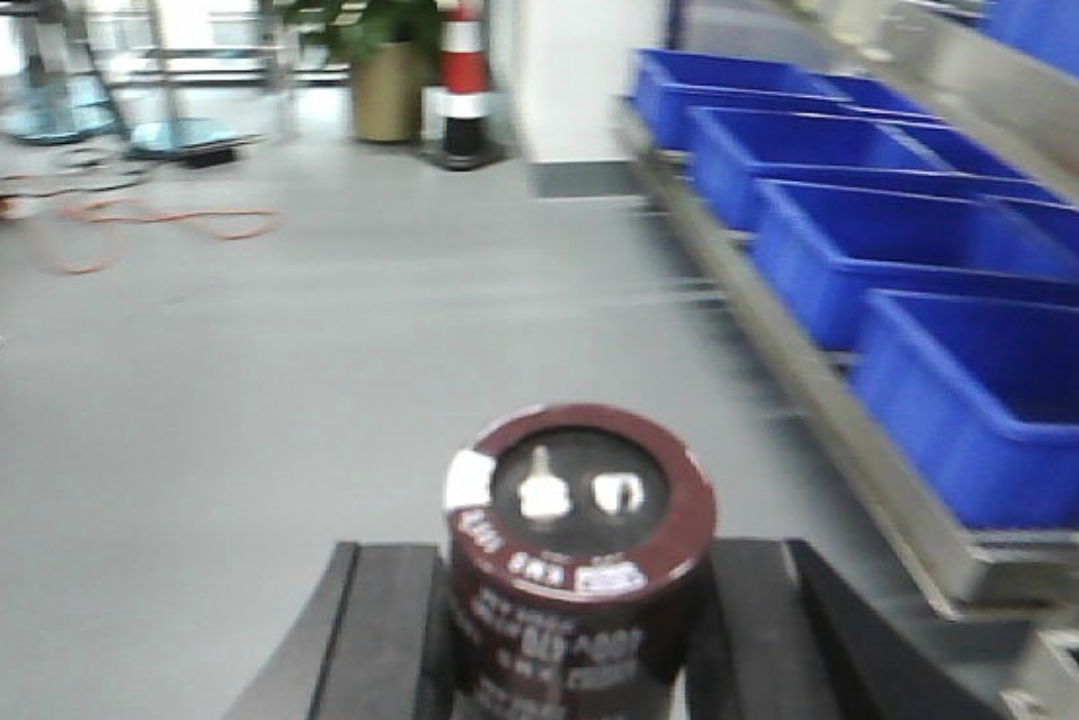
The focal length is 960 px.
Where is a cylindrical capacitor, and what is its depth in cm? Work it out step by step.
Pixel: (574, 598)
Endpoints: (447, 601), (707, 601)
Apparent size = 707 - 447 = 260 px
Actual size ~ 3.1 cm
Distance from the camera = focal length * actual size / apparent size = 960 * 3.1 / 260 = 11.4 cm
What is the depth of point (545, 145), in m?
2.77
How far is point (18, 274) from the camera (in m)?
2.29
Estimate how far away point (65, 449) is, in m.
1.74
